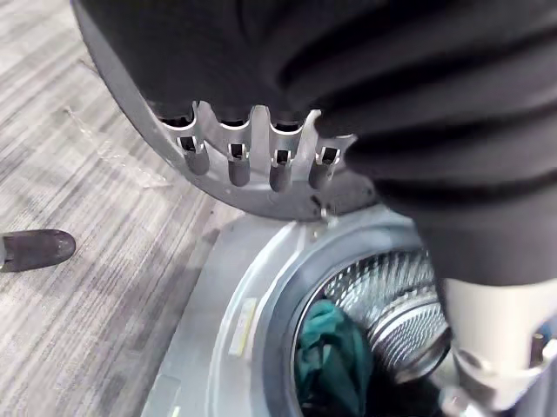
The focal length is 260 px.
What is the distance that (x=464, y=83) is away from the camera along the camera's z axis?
69 mm

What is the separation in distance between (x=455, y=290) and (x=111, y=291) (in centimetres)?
55.8

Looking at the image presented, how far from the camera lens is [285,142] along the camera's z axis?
6.50 inches

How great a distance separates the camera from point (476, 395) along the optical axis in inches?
8.41

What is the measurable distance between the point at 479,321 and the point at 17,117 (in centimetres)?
72.4

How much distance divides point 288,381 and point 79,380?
1.165ft

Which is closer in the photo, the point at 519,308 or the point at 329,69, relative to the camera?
the point at 329,69

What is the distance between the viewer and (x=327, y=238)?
411 mm

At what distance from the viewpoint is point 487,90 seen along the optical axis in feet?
0.224

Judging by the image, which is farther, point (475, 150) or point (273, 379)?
point (273, 379)

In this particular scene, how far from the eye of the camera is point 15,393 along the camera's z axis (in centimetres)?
37.9

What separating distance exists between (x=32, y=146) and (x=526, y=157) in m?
0.676

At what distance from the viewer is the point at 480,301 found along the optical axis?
14.4 cm

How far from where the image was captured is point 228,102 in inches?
3.66

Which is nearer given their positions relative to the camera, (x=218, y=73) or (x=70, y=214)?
(x=218, y=73)

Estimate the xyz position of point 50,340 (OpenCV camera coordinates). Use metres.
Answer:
(-0.381, 0.201, 0.424)

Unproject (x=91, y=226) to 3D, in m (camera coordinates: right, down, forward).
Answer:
(-0.373, 0.018, 0.506)
